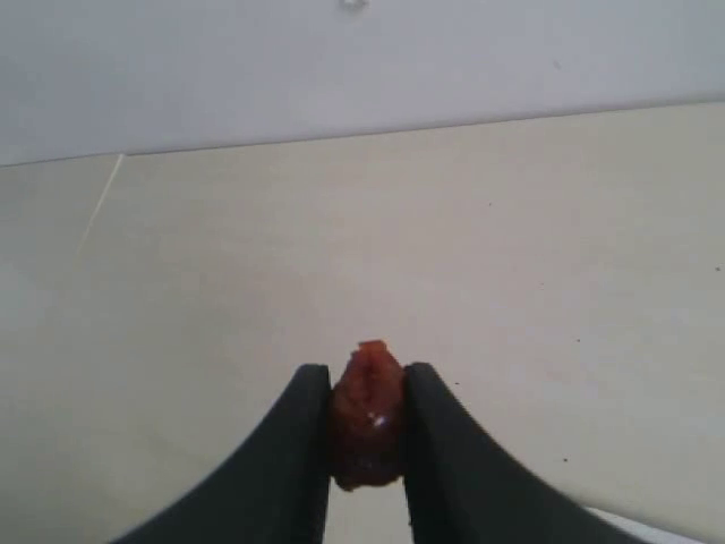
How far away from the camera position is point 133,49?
1.693ft

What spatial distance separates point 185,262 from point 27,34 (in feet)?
0.907

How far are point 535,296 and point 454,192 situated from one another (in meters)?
0.106

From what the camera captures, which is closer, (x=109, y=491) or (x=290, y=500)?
(x=290, y=500)

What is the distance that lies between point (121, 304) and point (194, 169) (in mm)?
172

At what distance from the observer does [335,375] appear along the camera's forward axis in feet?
1.302

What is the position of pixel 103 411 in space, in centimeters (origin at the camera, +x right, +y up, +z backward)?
(-25.3, -16.0, -55.4)

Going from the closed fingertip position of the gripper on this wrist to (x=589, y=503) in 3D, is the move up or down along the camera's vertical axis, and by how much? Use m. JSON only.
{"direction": "down", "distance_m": 0.087}

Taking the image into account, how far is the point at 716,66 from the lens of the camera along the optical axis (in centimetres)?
29.8

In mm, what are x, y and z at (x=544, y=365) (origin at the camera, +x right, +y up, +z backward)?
(101, -64, -310)

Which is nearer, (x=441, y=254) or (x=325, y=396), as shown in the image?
(x=325, y=396)

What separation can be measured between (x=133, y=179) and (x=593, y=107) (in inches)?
23.06

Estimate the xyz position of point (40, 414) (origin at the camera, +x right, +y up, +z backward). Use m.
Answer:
(-0.356, -0.183, -0.626)

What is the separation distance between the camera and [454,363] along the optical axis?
34.4 cm

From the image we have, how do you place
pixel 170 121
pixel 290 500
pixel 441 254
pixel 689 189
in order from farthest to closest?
pixel 170 121
pixel 441 254
pixel 689 189
pixel 290 500

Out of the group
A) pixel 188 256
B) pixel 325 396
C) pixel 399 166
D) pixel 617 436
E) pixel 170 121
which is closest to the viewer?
pixel 325 396

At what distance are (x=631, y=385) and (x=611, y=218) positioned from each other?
97mm

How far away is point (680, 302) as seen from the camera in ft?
0.928

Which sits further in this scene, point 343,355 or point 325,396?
point 343,355

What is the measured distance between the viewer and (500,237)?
363mm

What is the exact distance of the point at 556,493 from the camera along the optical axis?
7.2cm

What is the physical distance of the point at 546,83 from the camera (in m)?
0.360

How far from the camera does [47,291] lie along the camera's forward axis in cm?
75.0

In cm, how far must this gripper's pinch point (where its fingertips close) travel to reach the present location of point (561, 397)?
21.0

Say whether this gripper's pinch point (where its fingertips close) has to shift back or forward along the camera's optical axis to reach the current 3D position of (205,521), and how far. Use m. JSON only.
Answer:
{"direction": "back", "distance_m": 0.055}

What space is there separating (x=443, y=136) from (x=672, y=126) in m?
0.159

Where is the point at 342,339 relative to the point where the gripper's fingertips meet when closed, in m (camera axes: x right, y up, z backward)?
(-0.015, -0.032, -0.288)
